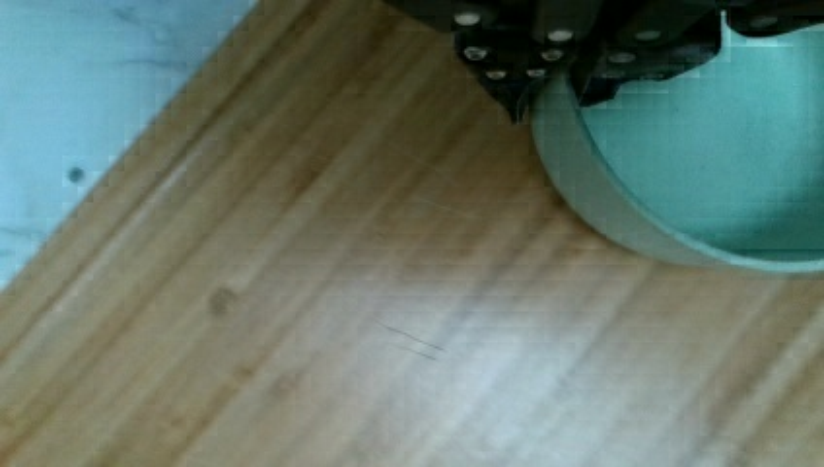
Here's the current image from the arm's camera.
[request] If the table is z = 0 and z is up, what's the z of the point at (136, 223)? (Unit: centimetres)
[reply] 0.0 centimetres
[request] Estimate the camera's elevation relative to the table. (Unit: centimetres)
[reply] 20.9 centimetres
